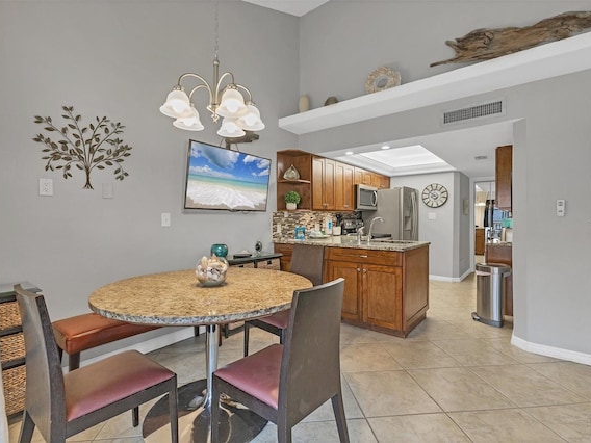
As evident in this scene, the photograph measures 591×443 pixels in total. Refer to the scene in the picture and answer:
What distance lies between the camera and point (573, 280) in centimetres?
256

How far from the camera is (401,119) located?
11.6ft

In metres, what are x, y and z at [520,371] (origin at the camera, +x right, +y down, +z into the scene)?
(1.78, 1.19, 2.40)

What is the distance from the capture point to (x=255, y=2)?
12.7 ft

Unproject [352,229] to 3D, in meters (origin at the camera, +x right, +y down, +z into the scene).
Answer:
(1.09, 0.15, 5.82)

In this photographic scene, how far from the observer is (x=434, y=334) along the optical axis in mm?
3210

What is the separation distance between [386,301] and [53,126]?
3292 millimetres

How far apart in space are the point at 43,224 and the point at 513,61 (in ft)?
12.8

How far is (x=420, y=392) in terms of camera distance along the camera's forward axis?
2.12 metres

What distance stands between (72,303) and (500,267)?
14.0ft

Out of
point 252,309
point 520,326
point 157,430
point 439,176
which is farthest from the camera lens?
point 439,176

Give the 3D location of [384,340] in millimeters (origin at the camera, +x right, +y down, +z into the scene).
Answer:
(895, 1198, 3052)

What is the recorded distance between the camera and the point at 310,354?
1.28m

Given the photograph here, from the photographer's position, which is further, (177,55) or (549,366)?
(177,55)

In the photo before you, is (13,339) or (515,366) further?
(515,366)

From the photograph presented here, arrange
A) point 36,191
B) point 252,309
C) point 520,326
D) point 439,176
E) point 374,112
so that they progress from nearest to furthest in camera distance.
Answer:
1. point 252,309
2. point 36,191
3. point 520,326
4. point 374,112
5. point 439,176

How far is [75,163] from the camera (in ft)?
7.69

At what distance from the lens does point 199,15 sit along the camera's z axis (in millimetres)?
3195

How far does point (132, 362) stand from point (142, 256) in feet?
4.83

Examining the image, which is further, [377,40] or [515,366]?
[377,40]

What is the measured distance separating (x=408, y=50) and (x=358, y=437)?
377 cm

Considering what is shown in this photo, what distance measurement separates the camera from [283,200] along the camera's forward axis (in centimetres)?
433

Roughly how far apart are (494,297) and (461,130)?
1.92m
